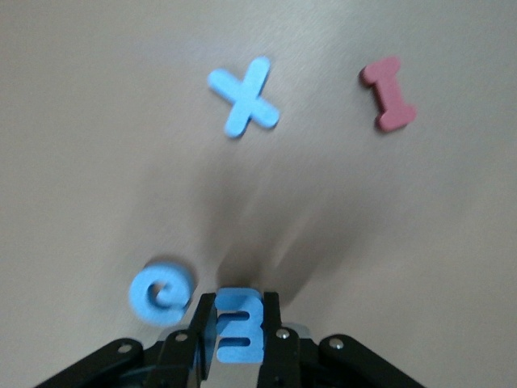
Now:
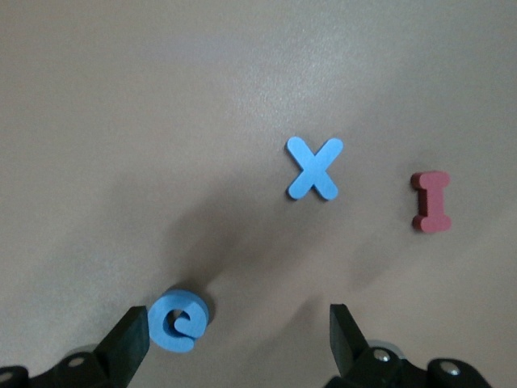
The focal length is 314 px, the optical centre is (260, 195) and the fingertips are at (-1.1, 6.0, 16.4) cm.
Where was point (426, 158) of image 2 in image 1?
[371, 47]
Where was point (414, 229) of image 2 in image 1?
[379, 132]
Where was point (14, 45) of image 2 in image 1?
out of view
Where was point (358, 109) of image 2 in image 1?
[276, 18]
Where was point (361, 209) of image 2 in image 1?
[313, 126]
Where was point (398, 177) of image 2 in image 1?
[345, 78]
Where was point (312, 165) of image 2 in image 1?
[242, 94]
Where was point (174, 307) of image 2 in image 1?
[151, 280]
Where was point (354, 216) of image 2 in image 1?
[306, 136]
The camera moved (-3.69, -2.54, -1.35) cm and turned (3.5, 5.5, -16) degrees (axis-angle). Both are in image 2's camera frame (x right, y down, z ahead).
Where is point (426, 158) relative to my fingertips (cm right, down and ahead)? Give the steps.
In image 1: (371, 47)
Lens distortion: small
Corrected for the turn = (371, 47) rotated by (-3.5, -5.5, 16) degrees = (368, 104)
Disparity in x = 368 − 426 = -58 px
Pixels from centre = 368 − 260 = 108 px
Depth = (focal length × move right − pixels from centre × move ahead) ÷ disparity = (314 × (-3.69) − 108 × (-1.35)) ÷ (-58) = (-1158.66 − (-145.8)) ÷ (-58) = -1012.86 ÷ (-58) = 17.5 cm
Right of the camera = (x − centre x) × depth ÷ focal length = (426 − 260) × 17.5 ÷ 314 = 9.3 cm
Down from the camera = (y − centre y) × depth ÷ focal length = (158 − 195) × 17.5 ÷ 314 = -2.1 cm
From the fingertips = (right, down, depth) − fingertips = (9.3, -2.1, 17.5) − (-1.1, 6.0, 16.4) = (10.4, -8.1, 1.1) cm
Between the fingers? no
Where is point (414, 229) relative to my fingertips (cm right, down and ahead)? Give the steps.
In image 1: (379, 132)
Lens distortion: small
Corrected for the turn = (379, 132) rotated by (-3.5, -5.5, 16) degrees = (355, 183)
Disparity in x = 355 − 414 = -59 px
Pixels from centre = 355 − 260 = 95 px
Depth = (focal length × move right − pixels from centre × move ahead) ÷ disparity = (314 × (-3.69) − 95 × (-1.35)) ÷ (-59) = (-1158.66 − (-128.25)) ÷ (-59) = -1030.41 ÷ (-59) = 17.5 cm
Right of the camera = (x − centre x) × depth ÷ focal length = (414 − 260) × 17.5 ÷ 314 = 8.6 cm
Down from the camera = (y − centre y) × depth ÷ focal length = (229 − 195) × 17.5 ÷ 314 = 1.9 cm
From the fingertips = (right, down, depth) − fingertips = (8.6, 1.9, 17.5) − (-1.1, 6.0, 16.4) = (9.7, -4.1, 1.1) cm
Between the fingers? no
